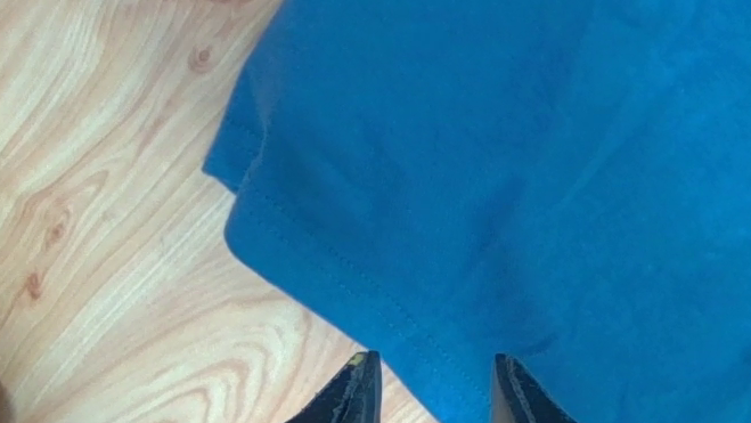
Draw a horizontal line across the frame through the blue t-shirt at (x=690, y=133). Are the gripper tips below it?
yes

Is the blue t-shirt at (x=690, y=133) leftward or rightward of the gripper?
right

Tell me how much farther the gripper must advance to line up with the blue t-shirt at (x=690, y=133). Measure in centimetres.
9.0

